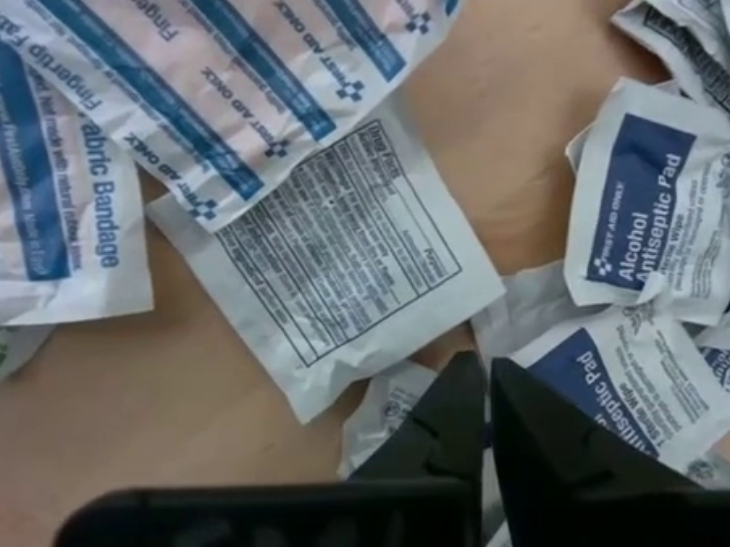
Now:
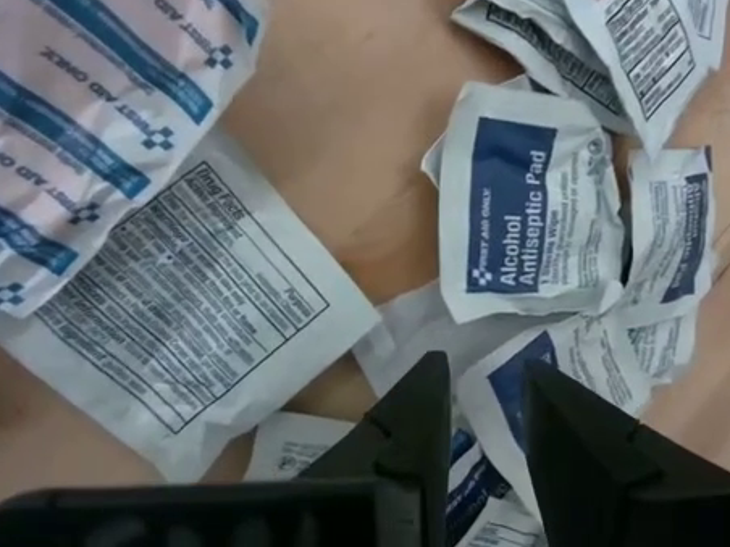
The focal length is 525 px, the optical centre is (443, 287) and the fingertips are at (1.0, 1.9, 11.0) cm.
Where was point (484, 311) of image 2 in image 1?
[599, 299]
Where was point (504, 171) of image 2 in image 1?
[640, 169]
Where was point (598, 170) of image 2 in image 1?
[727, 183]
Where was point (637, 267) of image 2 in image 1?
out of view
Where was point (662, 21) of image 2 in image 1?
out of view
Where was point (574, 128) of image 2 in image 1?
[712, 137]
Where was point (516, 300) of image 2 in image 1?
[626, 296]
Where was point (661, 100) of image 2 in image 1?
out of view
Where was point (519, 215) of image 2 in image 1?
[646, 214]
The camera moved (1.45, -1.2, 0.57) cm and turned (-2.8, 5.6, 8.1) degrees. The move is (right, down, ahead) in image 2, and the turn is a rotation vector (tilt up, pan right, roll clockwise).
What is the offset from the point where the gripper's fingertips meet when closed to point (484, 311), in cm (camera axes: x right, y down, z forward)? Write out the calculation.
Same point in image 1: (599, 299)
Lens distortion: small
Corrected for the turn = (599, 299) rotated by (2.8, -5.6, -8.1) degrees = (543, 255)
Parallax in x = 543 - 484 = 59 px
Pixels from centre = 543 - 443 = 100 px
Depth = (focal length * move right - pixels from centre * move ahead) / parallax = (525 * 1.45 - 100 * 0.57) / 59 = (761.25 - 57) / 59 = 704.25 / 59 = 11.9 cm
Right of the camera = (x - centre x) * depth / focal length = (484 - 443) * 11.9 / 525 = 0.9 cm
Down from the camera = (y - centre y) * depth / focal length = (311 - 287) * 11.9 / 525 = 0.5 cm
From the fingertips = (right, down, depth) - fingertips = (0.9, 0.5, 11.9) - (1.0, 1.9, 11.0) = (-0.1, -1.4, 0.9) cm
If I closed now, would that point be between the fingertips? maybe
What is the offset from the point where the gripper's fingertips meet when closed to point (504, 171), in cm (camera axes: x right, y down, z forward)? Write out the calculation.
Same point in image 1: (640, 169)
Lens distortion: small
Corrected for the turn = (640, 169) rotated by (2.8, -5.6, -8.1) degrees = (566, 123)
Parallax in x = 566 - 504 = 62 px
Pixels from centre = 566 - 443 = 123 px
Depth = (focal length * move right - pixels from centre * move ahead) / parallax = (525 * 1.45 - 123 * 0.57) / 62 = (761.25 - 70.11) / 62 = 691.14 / 62 = 11.1 cm
Right of the camera = (x - centre x) * depth / focal length = (504 - 443) * 11.1 / 525 = 1.3 cm
Down from the camera = (y - centre y) * depth / focal length = (171 - 287) * 11.1 / 525 = -2.5 cm
From the fingertips = (right, down, depth) - fingertips = (1.3, -2.5, 11.1) - (1.0, 1.9, 11.0) = (0.3, -4.4, 0.1) cm
If I closed now, would that point be between the fingertips? no
